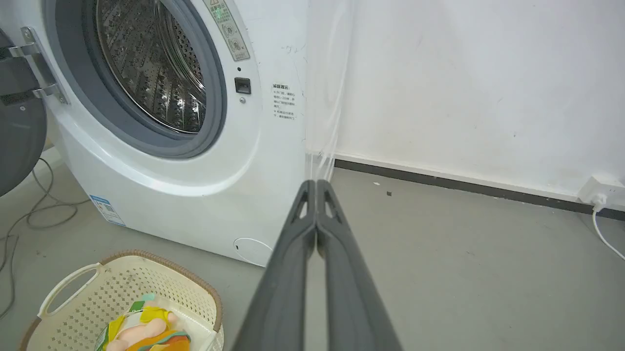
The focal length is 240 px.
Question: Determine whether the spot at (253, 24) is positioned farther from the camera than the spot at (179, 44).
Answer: Nope.

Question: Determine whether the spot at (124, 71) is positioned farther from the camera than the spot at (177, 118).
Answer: Nope.

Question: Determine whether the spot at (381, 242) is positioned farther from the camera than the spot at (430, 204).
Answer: Nope.

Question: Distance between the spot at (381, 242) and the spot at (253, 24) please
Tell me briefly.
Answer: Straight line: 65.1 centimetres.

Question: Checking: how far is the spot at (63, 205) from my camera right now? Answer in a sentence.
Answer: I'd say 79.3 centimetres.

